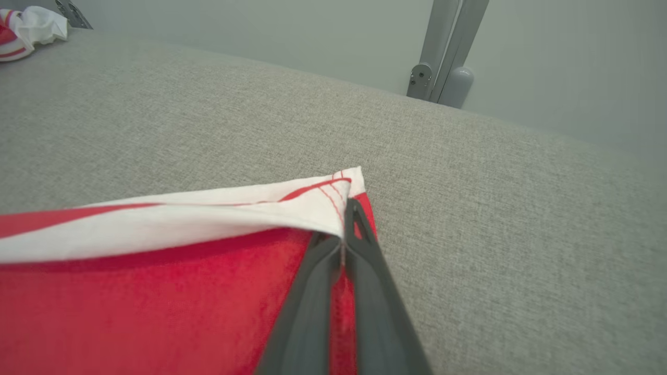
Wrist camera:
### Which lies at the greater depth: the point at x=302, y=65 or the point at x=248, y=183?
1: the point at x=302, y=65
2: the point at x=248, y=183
1

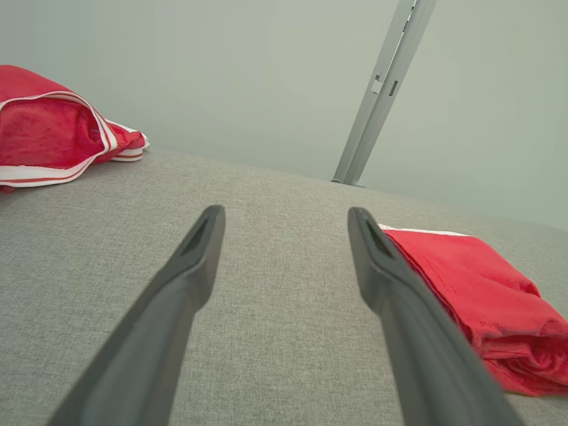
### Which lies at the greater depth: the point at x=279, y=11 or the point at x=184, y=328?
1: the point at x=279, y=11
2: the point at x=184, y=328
1

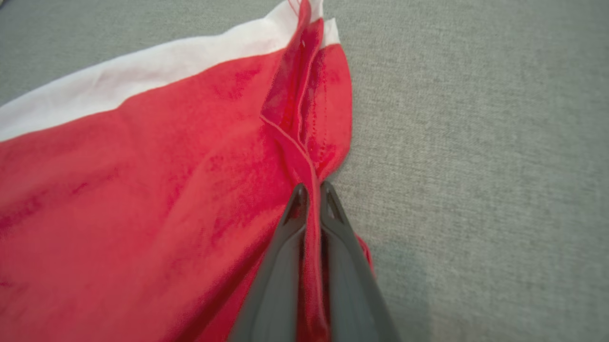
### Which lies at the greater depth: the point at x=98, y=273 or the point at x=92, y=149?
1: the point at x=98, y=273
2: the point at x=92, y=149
2

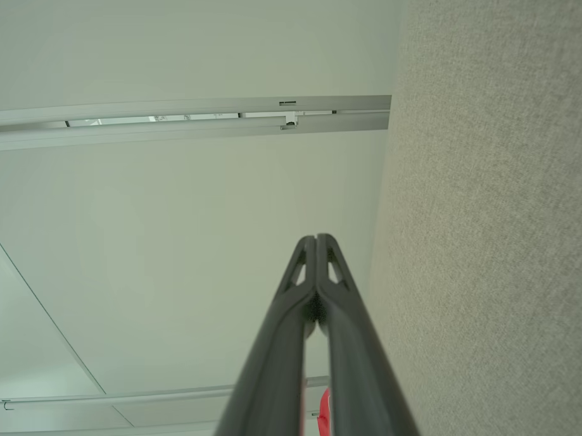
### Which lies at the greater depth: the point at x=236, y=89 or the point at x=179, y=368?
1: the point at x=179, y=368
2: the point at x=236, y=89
1

